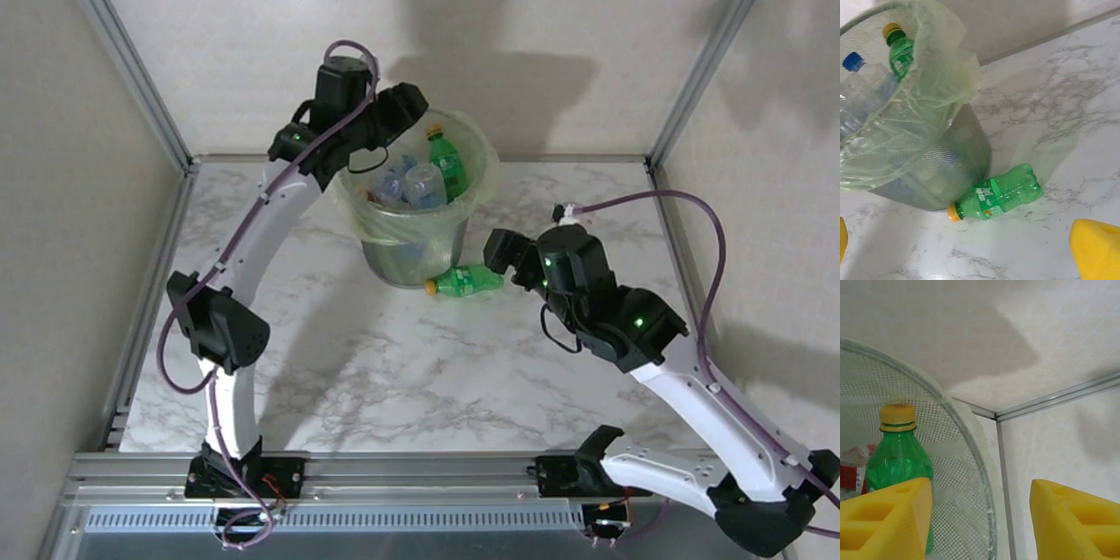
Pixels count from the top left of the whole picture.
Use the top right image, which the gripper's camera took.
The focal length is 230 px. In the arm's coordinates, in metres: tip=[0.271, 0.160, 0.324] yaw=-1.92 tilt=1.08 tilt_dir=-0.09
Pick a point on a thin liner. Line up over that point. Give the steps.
Thin liner: at (940, 76)
Going straight down, the gripper lands at: (1054, 277)
Gap right in the image ≈ -0.039 m
Gap up in the image ≈ 0.154 m
Image right, in the arm's axes = (cos(yaw), sin(yaw)) = (cos(-1.92), sin(-1.92)) = (-0.342, -0.940)
Image up, in the arm's axes = (-sin(yaw), cos(yaw)) = (0.940, -0.342)
Move = gap right × image right + gap up × image up = -0.039 × (-0.342, -0.940) + 0.154 × (0.940, -0.342) = (0.158, -0.016) m
Target = tip + move = (0.271, 0.160) + (0.158, -0.016) = (0.429, 0.144) m
Length of the move = √(0.158² + (-0.016)²) = 0.159 m
Lined up to begin with (within 0.02 m)? 0.159 ≥ 0.02, so no
